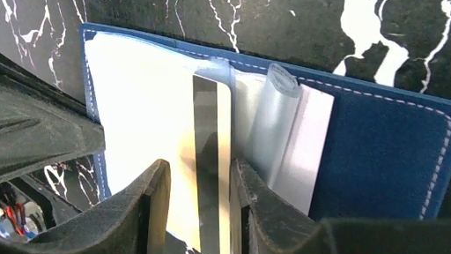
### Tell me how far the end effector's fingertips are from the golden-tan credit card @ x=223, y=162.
1.0 centimetres.

